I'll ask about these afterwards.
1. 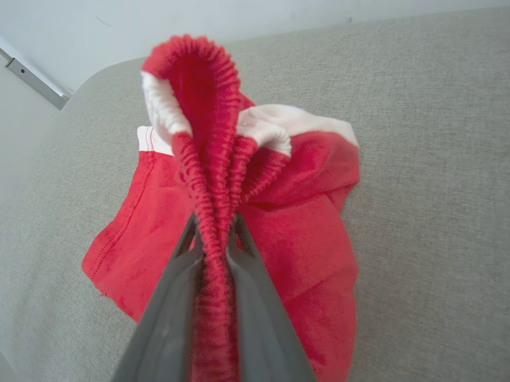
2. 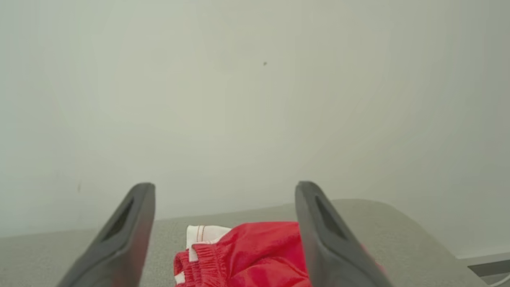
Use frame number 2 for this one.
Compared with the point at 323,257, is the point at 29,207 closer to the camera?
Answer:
no
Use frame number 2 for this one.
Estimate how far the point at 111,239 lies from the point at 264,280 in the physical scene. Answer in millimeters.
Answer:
211 mm
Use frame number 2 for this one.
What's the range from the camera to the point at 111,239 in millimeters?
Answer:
82 mm
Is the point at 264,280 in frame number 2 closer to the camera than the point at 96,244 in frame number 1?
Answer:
no
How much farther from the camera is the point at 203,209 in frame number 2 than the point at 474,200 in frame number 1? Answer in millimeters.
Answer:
535 mm
